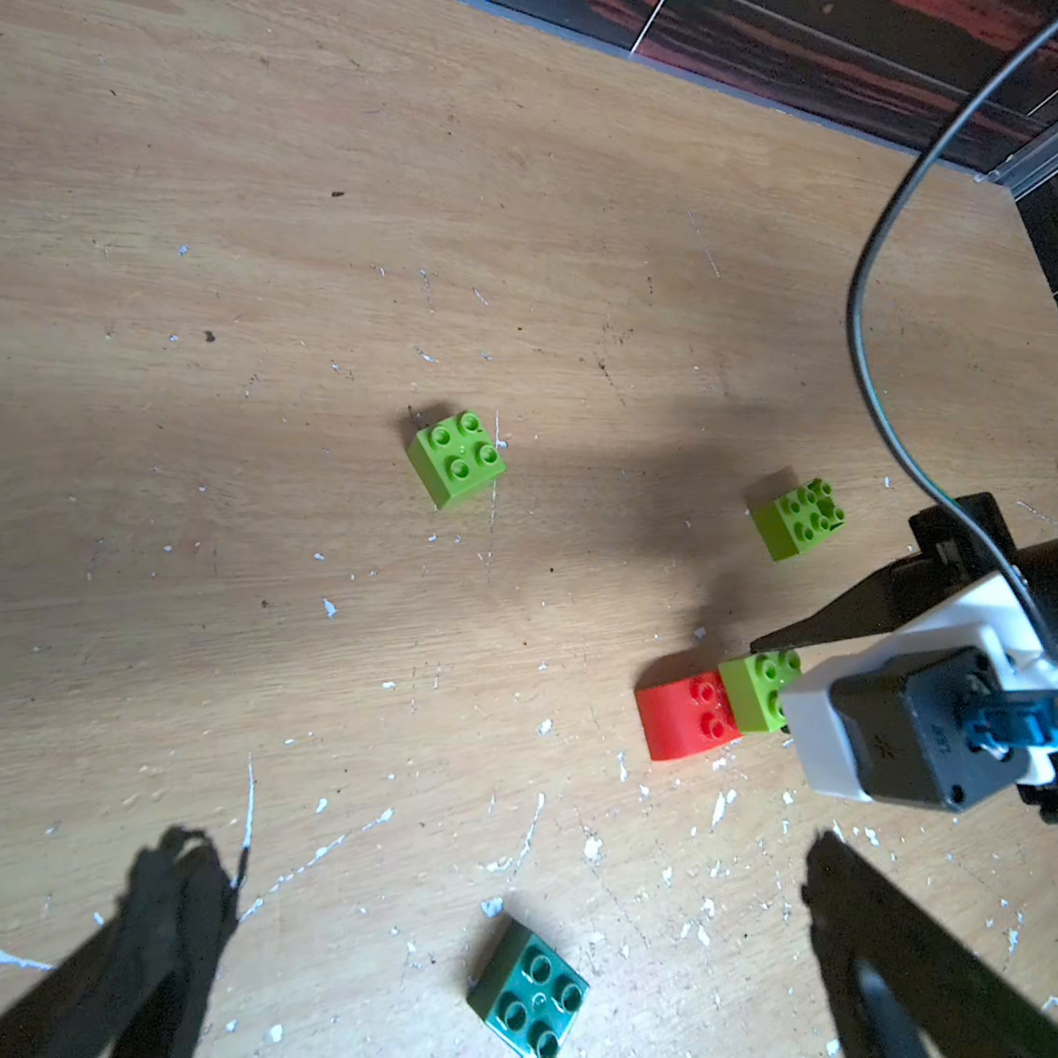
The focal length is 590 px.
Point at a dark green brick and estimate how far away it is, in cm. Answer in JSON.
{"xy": [528, 989], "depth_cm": 22.3}
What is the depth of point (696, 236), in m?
0.411
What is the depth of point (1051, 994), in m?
0.350
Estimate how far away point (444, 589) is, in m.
0.271
